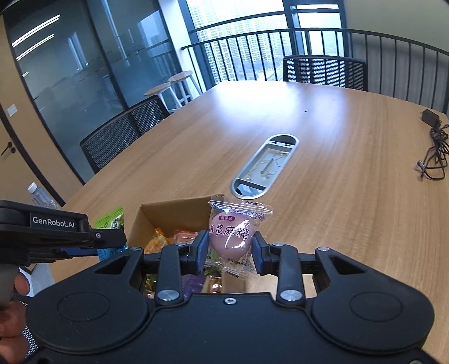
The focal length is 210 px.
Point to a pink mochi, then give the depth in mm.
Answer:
(233, 232), 136 mm

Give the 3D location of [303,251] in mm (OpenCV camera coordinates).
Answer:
(121, 109, 318)

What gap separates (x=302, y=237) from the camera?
339 mm

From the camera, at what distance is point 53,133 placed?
4.431 feet

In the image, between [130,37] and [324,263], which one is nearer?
[324,263]

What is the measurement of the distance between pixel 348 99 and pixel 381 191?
0.48 metres

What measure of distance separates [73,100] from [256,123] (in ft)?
6.00

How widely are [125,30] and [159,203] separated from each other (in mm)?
2286

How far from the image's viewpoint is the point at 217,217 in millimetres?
145

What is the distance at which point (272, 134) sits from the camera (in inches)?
23.17

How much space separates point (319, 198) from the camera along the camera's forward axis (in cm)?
38.8

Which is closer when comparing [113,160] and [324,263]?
[324,263]

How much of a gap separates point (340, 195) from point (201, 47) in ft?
7.43

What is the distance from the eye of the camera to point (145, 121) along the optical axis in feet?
3.02

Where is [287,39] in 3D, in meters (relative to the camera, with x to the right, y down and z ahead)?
(0.491, -1.262, 1.441)

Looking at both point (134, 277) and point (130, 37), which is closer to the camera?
point (134, 277)

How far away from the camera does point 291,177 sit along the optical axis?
0.45 m

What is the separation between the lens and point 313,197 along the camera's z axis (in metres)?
0.39

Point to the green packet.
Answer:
[111, 221]
